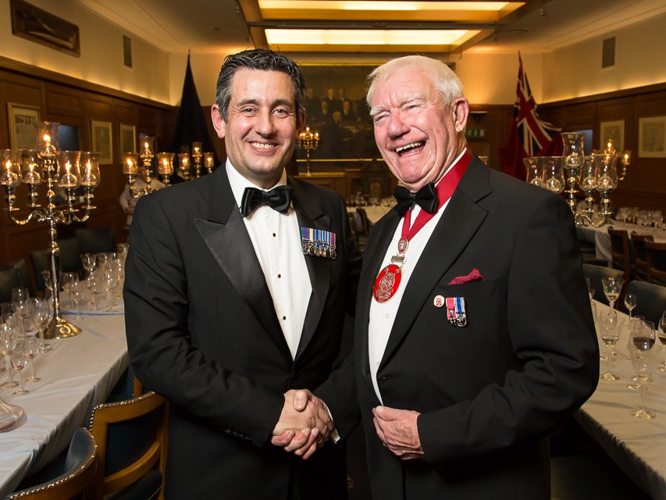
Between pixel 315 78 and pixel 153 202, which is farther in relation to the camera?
pixel 315 78

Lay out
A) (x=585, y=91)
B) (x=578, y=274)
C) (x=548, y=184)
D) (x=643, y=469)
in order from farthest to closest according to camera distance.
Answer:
1. (x=585, y=91)
2. (x=548, y=184)
3. (x=643, y=469)
4. (x=578, y=274)

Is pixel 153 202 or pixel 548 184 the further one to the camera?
pixel 548 184

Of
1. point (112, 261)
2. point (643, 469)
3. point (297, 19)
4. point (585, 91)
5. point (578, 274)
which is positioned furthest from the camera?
point (585, 91)

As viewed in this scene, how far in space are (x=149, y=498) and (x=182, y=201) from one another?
1.35 meters

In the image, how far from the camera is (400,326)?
4.97ft

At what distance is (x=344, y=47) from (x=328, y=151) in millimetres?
2678

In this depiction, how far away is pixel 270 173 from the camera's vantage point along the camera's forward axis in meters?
1.86

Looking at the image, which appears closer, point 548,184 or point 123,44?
point 548,184

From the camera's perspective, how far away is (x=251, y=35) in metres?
11.0

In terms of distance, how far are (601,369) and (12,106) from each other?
756 centimetres

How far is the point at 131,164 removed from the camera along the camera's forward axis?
5704 millimetres

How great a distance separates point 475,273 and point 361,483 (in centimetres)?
231

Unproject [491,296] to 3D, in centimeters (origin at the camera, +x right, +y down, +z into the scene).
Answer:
(40, 12, 142)

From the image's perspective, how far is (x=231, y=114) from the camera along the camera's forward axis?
1821 millimetres

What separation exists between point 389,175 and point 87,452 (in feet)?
43.4

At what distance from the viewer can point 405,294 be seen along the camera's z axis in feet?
4.97

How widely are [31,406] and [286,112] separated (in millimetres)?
1683

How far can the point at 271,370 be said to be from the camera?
1799mm

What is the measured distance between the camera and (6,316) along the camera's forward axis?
125 inches

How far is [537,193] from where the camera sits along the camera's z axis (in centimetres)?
143

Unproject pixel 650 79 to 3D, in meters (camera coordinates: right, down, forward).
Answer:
(6.12, -3.29, 10.76)

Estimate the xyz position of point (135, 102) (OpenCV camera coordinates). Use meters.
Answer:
(-4.12, -3.07, 11.72)
